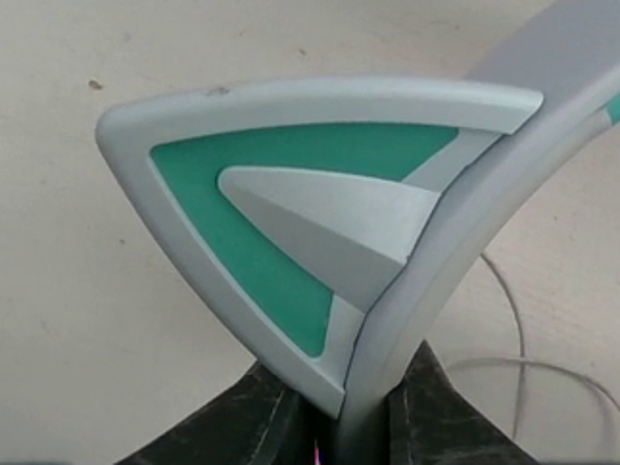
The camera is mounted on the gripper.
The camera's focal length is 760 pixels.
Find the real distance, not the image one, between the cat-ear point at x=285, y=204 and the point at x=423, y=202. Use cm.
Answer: 1.8 cm
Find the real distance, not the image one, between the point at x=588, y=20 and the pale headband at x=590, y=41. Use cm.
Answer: 0.4 cm
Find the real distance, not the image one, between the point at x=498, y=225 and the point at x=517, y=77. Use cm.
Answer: 1.9 cm
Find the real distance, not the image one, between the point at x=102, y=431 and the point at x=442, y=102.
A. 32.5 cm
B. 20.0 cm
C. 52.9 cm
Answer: A. 32.5 cm
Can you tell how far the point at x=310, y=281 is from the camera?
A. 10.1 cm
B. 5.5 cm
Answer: A. 10.1 cm
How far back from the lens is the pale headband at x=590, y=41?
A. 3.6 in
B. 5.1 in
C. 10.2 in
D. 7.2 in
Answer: A. 3.6 in
